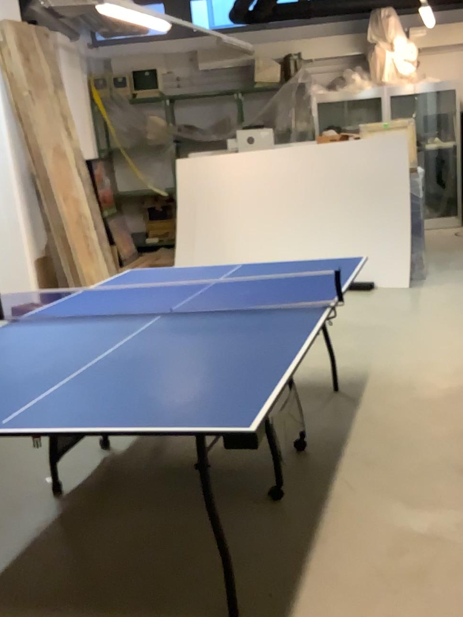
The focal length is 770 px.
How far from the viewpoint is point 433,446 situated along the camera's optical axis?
11.6 feet

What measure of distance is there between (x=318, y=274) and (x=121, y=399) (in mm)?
1399

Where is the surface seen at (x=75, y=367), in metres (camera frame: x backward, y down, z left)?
(-2.67, 0.20, 0.54)

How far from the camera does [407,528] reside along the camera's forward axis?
2812mm

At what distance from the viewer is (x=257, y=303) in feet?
10.6

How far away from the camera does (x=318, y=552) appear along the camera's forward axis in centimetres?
271

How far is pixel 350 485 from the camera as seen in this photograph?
10.5 ft

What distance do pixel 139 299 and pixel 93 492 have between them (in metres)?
0.89

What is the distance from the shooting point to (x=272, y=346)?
2636 millimetres

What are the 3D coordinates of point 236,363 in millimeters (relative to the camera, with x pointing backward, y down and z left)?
(-2493, 180, -16)

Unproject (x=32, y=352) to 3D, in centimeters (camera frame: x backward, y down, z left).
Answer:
(-291, 17, 75)

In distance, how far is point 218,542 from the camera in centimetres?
243

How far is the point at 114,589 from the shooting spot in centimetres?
264

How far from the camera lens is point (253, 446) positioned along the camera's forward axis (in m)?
3.53
